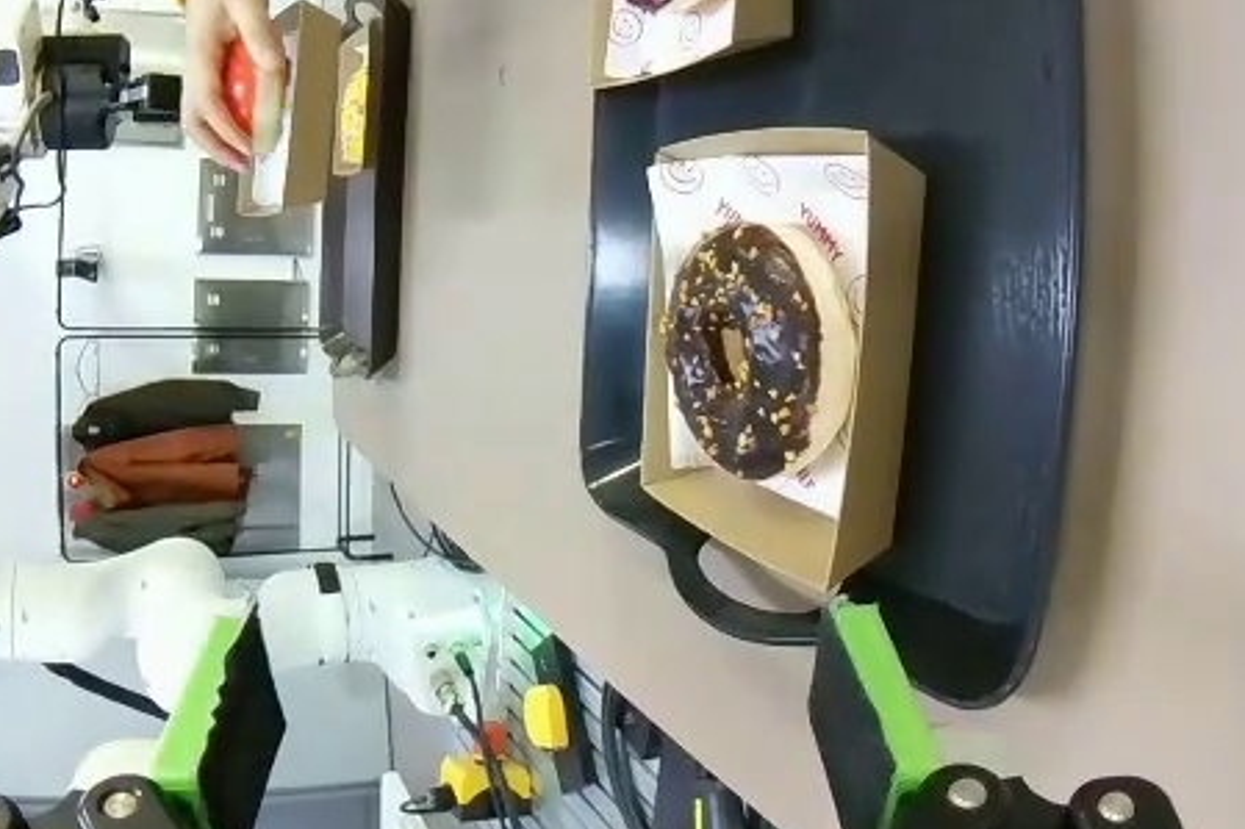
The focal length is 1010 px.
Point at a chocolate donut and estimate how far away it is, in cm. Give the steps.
Location: (761, 345)
Opposite edges: (733, 225), (785, 469)
Size in pixels = √((785 − 733)² + (469 − 225)²) = 249 px
Actual size ≈ 8.9 cm
Distance from the camera = focal length × actual size ÷ size in pixels = 1010 × 8.9 ÷ 249 = 36.1 cm
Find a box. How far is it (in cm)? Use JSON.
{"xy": [791, 539], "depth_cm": 35.0}
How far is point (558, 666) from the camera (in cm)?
92.3
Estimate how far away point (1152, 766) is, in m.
0.219
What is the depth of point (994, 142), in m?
0.279
